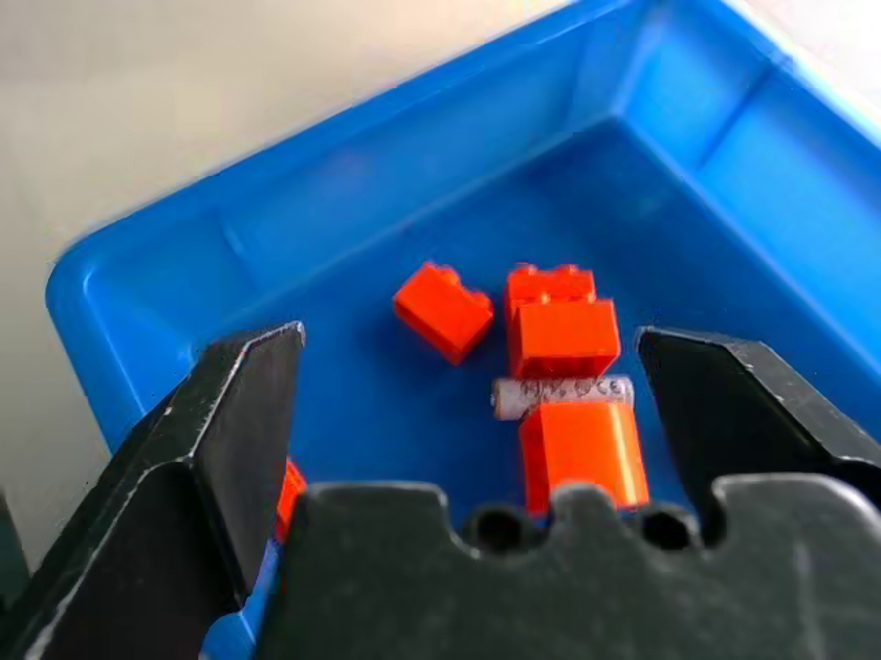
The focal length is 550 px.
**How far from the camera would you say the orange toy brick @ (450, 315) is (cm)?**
18.8 cm

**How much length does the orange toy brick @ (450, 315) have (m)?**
0.032 m

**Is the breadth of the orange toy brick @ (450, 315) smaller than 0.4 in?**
no

